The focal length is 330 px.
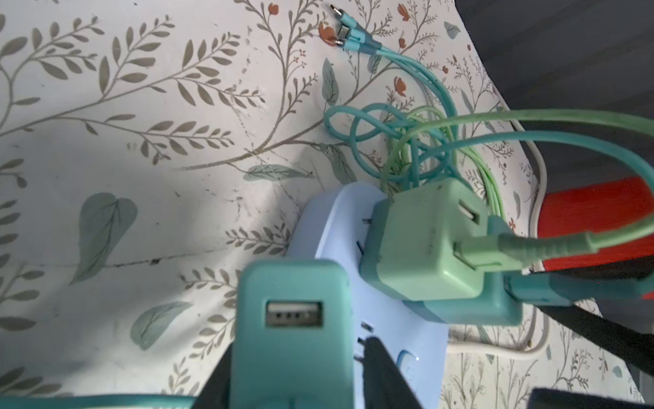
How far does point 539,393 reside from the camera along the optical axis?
0.431 feet

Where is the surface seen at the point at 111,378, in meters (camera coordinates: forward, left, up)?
(0.118, 0.076, -0.057)

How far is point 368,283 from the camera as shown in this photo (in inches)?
6.24

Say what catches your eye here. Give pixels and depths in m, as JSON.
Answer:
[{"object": "white tabletop", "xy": [87, 78], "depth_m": 0.123}, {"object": "pale blue socket", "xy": [331, 220], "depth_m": 0.156}, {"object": "mint-green plug", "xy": [419, 246], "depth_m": 0.133}, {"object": "loose teal plug", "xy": [291, 287], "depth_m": 0.076}]

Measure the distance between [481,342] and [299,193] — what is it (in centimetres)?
18.3

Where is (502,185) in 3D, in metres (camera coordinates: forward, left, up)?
(0.338, -0.170, 0.019)

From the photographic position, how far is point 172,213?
0.138 m

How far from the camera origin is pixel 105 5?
0.130 meters

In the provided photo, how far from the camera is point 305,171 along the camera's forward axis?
0.187m

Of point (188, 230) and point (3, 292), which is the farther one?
point (188, 230)

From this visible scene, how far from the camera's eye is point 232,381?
2.84 inches

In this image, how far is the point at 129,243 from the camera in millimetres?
126

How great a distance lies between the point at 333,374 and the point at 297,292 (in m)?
0.017

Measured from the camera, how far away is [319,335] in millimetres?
76

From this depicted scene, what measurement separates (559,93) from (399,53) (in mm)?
264

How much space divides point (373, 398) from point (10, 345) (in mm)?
112

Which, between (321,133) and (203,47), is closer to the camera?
(203,47)

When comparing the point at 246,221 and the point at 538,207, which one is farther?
the point at 538,207
